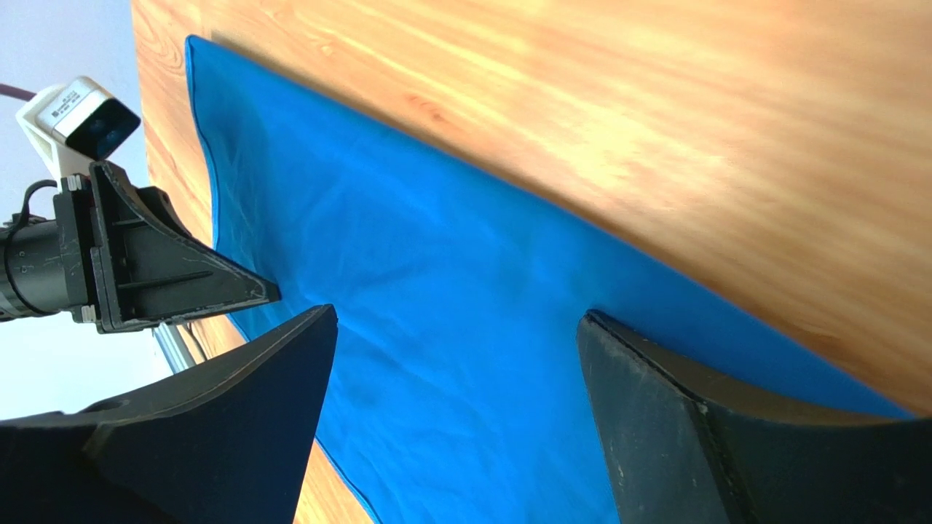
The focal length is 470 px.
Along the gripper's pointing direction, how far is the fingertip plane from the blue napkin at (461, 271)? 0.038 m.
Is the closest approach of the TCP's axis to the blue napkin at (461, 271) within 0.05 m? Yep.
